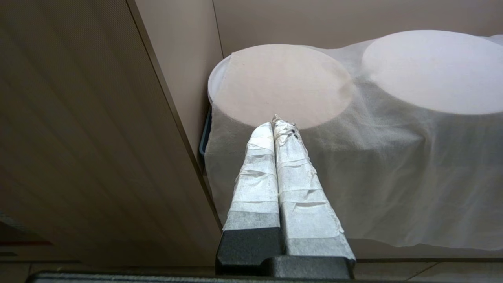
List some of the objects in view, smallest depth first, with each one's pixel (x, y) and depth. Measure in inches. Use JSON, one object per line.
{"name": "blue plastic container", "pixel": [204, 142], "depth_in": 15.1}
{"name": "white round lid", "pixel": [449, 72], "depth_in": 15.9}
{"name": "white round lid", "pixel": [307, 87], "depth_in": 16.3}
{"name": "white round lid", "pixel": [217, 75], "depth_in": 17.5}

